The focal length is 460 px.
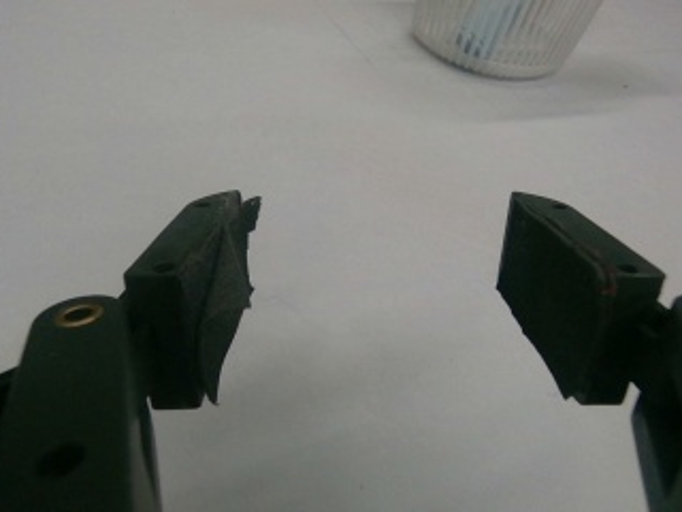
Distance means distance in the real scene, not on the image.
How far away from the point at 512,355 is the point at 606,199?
0.134m

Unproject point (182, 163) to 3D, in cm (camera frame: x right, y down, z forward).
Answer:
(-7.0, -4.1, 20.7)

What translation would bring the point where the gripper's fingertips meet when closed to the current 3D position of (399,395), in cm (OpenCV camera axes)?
(1.2, 5.0, 4.4)

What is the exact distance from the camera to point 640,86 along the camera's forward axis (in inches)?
14.55

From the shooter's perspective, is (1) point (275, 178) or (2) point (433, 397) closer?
(2) point (433, 397)

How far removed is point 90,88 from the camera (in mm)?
232

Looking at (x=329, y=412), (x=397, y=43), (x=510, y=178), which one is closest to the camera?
(x=329, y=412)

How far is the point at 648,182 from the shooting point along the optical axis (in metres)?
0.272

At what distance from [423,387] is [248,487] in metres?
0.063

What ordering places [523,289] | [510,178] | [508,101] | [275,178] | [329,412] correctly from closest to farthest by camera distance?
[523,289]
[329,412]
[275,178]
[510,178]
[508,101]

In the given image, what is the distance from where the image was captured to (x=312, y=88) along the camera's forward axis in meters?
0.270

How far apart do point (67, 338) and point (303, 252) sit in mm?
120

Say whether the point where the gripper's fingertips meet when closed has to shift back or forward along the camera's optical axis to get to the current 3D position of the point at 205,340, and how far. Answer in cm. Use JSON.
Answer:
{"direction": "back", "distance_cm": 2.2}

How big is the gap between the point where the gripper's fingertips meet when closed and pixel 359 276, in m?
0.075

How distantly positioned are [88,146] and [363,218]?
0.124 m

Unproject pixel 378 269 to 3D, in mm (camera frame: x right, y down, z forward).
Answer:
(15, 6, 186)

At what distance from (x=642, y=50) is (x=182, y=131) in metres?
0.441

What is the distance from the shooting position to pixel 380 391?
151mm

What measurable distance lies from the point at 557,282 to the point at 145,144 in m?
0.187

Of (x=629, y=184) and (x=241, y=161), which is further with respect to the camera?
(x=629, y=184)

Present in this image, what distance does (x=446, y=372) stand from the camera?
16.0cm

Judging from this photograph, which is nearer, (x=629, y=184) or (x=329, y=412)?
(x=329, y=412)

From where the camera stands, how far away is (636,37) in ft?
1.488

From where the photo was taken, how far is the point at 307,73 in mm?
281

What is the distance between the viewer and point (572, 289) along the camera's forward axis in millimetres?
83

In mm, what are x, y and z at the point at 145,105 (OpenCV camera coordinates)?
(-96, -74, 230)

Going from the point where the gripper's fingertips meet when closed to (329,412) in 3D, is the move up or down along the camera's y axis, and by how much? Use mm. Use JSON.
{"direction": "down", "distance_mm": 53}
